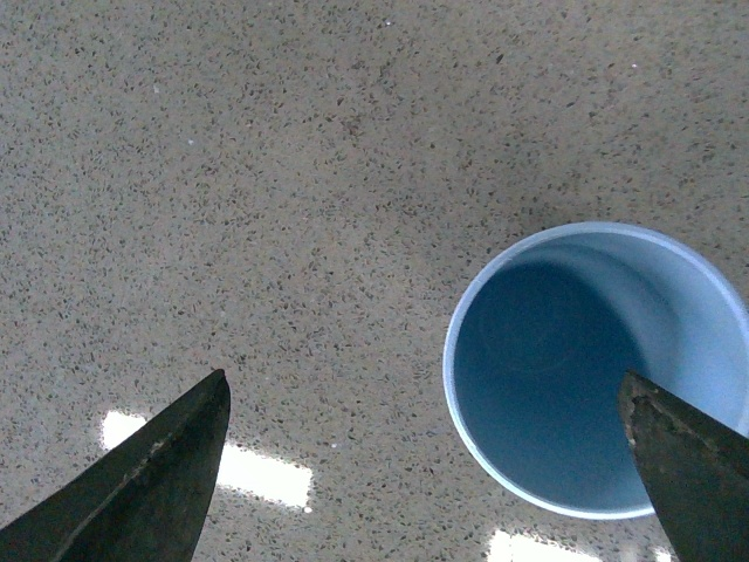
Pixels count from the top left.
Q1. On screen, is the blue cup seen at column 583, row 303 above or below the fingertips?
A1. Above.

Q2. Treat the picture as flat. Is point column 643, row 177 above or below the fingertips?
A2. Above.

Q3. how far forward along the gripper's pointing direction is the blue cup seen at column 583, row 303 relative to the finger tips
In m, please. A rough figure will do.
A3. 0.11 metres.

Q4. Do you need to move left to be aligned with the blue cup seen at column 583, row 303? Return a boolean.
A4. false

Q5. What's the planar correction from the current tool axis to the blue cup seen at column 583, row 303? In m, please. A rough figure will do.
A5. 0.09 metres to the right, 0.05 metres down.

